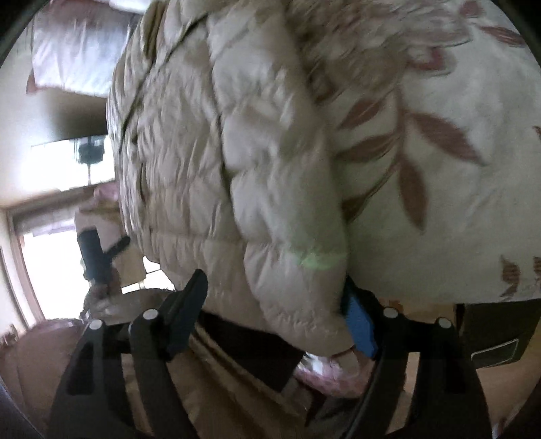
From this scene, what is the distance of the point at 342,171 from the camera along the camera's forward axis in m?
0.100

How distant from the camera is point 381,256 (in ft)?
0.318

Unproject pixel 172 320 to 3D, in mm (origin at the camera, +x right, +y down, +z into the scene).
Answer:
(-41, 41, 73)

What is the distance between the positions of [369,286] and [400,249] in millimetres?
30

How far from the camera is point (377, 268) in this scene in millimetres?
100

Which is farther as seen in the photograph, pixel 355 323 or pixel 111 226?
pixel 111 226

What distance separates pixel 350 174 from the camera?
0.098 meters

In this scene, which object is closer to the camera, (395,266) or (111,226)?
(395,266)

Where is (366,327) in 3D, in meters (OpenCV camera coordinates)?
(0.040, 0.043, 0.072)

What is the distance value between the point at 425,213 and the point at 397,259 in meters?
0.028

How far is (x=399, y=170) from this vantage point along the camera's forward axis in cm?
8.3

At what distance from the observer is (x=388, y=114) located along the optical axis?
0.078m

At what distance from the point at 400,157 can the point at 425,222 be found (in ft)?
0.107

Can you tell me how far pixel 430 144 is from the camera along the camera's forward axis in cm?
6.7

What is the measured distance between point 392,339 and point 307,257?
5.5cm

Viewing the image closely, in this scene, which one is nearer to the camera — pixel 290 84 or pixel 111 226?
pixel 290 84

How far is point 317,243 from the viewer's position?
0.095 m

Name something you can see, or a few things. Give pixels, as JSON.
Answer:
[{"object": "dark box", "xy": [490, 337]}, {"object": "jacket", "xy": [189, 151]}]
